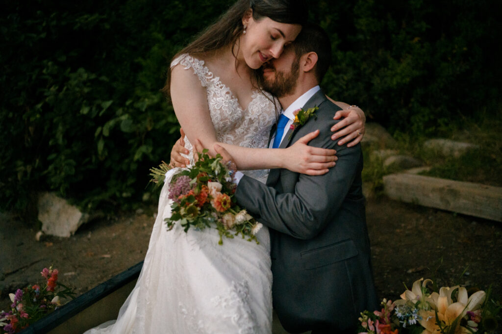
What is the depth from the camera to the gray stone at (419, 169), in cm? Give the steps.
Edge pixels: (403, 171), (431, 167)
Real span across the view ≈ 31.2 cm
Apparent span = √((431 - 403)² + (171 - 167)²) = 28 px
Focal length ≈ 420 px
Distance = focal length × real span / apparent span = 420 × 31.2 / 28 = 468.0 cm
